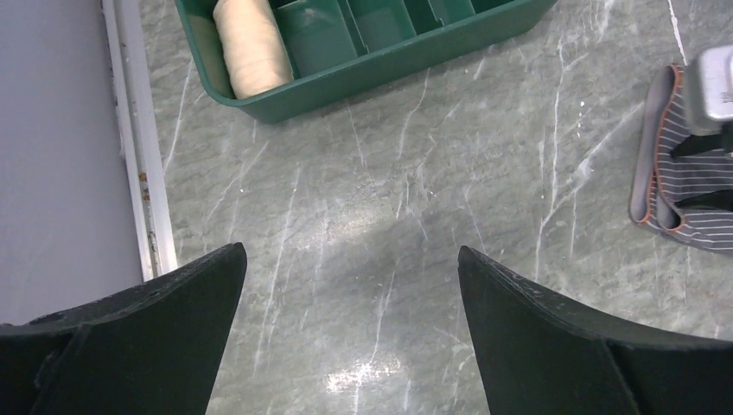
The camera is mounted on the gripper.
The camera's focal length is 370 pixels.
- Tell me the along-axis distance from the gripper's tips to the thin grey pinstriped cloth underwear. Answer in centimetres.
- Roughly 15.5 cm.
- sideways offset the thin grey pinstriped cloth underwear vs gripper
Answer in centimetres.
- Estimate: 28.2 cm right.
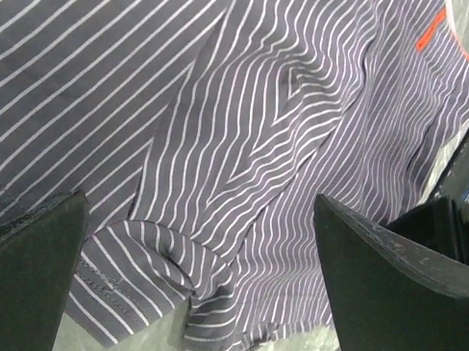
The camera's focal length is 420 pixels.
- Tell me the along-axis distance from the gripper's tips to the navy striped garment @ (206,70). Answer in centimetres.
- Roughly 5.4 cm.
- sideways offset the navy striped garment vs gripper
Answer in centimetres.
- Estimate: 0.2 cm right.
